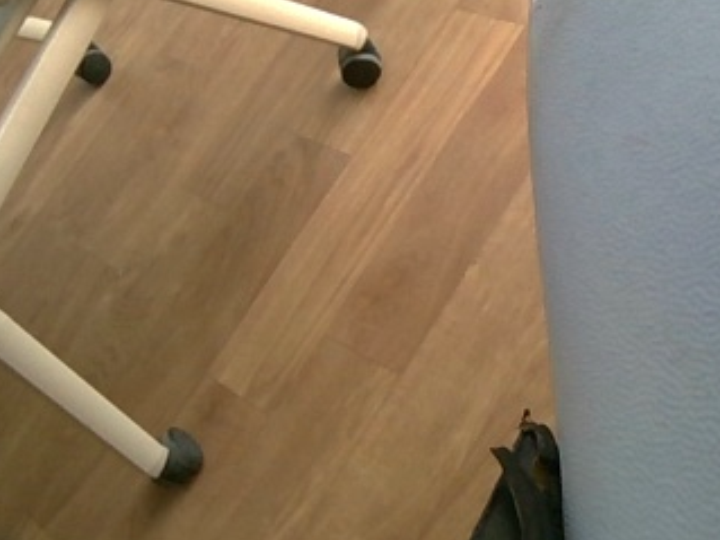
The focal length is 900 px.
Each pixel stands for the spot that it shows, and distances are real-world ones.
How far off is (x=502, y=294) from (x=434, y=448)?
0.16 m

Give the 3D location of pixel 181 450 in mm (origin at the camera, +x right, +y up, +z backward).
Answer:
(-167, -173, -895)

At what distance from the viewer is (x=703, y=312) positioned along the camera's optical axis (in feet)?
0.21

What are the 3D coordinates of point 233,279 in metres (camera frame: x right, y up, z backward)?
(-0.136, -0.010, -1.028)

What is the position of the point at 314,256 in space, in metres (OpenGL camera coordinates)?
(-0.046, 0.015, -0.986)

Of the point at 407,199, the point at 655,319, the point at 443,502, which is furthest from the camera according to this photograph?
the point at 407,199

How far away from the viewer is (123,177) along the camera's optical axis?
121.3 centimetres

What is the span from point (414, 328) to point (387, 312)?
4.0cm

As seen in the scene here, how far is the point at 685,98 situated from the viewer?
0.217 ft

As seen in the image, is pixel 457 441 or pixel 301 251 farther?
pixel 301 251

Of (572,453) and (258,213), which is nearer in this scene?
(572,453)

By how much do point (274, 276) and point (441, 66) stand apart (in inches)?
12.06

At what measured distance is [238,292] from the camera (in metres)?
1.01

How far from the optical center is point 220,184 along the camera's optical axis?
111.8cm

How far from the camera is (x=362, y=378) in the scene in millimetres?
882

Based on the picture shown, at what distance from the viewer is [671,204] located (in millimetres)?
66

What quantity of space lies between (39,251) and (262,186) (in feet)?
1.10

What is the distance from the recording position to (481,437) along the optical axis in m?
0.79

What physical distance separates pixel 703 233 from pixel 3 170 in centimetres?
71.5

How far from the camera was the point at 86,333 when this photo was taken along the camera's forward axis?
43.31 inches

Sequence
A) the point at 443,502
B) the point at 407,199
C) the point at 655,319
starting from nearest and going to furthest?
the point at 655,319 → the point at 443,502 → the point at 407,199

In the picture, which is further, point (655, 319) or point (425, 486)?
point (425, 486)

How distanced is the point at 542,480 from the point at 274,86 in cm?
112.1
